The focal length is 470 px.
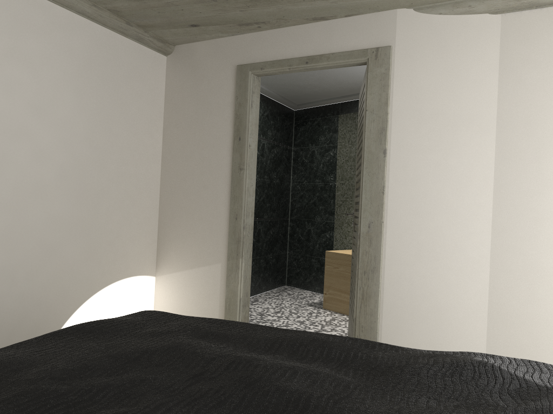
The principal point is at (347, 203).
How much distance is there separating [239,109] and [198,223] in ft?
3.71

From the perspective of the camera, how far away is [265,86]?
6206 mm

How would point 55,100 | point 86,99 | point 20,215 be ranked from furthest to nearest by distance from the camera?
point 86,99, point 55,100, point 20,215

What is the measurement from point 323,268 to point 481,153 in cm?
405

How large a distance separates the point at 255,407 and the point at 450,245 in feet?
7.86

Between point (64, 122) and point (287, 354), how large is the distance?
299 centimetres

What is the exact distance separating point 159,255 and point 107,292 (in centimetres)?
65

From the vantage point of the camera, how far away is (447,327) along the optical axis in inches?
132

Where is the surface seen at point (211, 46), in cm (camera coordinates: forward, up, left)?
(437, 146, 125)

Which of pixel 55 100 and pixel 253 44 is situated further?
pixel 253 44

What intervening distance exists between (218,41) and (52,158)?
1.74m

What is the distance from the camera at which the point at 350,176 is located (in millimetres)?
6598

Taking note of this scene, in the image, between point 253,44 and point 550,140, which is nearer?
point 550,140

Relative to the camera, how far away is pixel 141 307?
447 cm

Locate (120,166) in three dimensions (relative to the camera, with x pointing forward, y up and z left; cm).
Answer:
(415, 32, 199)

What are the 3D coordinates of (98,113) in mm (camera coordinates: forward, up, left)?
(3897, 745, 2058)

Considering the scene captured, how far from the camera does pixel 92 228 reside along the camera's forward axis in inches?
153

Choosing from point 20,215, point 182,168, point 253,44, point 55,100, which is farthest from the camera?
point 182,168

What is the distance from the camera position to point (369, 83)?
3.59 meters

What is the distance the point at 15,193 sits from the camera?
3261mm

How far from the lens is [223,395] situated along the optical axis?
1.22 meters

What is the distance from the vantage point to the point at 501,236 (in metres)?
3.24

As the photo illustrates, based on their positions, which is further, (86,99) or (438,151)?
(86,99)
